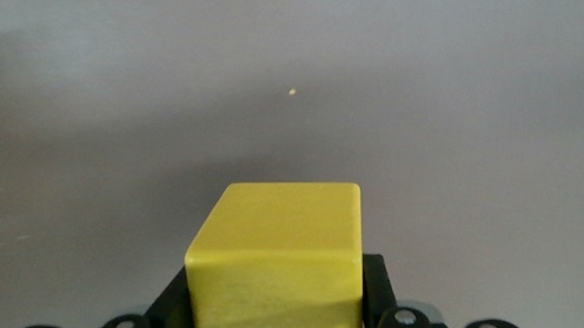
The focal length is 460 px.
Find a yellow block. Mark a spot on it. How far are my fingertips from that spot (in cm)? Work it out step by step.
Where the fingertips would meet: at (283, 276), depth: about 16.4 cm
Yellow block: at (272, 261), depth: about 12.6 cm
Ahead = object depth - fingertip depth = 12.6 - 16.4 = -3.8 cm
Right of the fingertips: about -0.1 cm
Down from the fingertips: about -1.8 cm
Total distance = sqrt(ahead^2 + right^2 + down^2) = sqrt((-3.8)^2 + (-0.1)^2 + (-1.8)^2) = 4.2 cm
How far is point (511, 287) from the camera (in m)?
0.427
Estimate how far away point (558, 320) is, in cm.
43.1
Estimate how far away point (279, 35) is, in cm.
39.1
